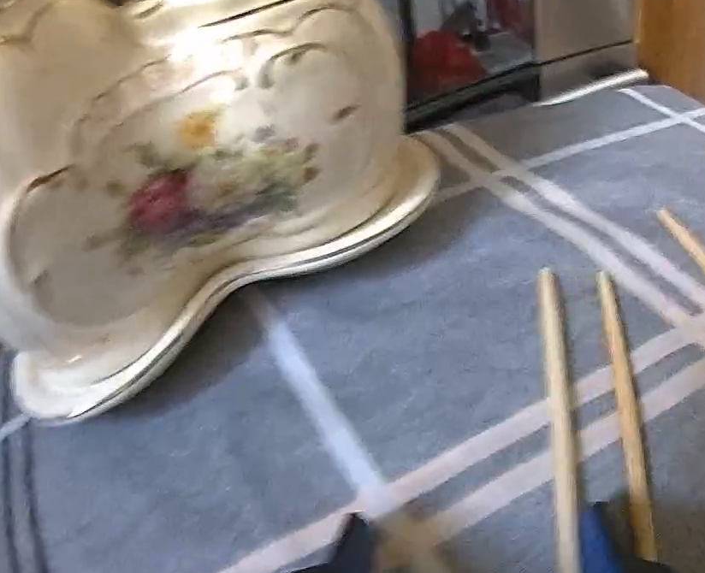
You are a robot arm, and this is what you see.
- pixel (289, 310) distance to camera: 19.6 cm
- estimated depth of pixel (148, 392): 18.5 cm
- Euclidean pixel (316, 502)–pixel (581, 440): 7.5 cm
